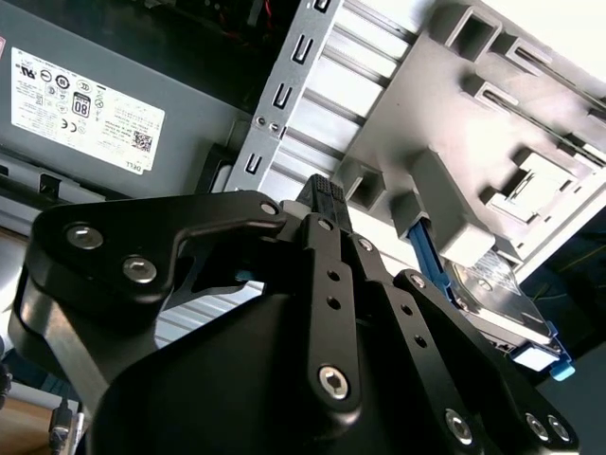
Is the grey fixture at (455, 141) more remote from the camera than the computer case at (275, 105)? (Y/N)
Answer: Y
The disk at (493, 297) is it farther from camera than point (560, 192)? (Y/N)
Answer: N
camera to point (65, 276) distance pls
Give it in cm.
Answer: 6.6 centimeters
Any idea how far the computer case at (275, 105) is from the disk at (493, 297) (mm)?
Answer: 230 millimeters
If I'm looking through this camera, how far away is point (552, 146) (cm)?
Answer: 34.9 centimeters
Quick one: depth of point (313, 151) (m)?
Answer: 0.369 meters
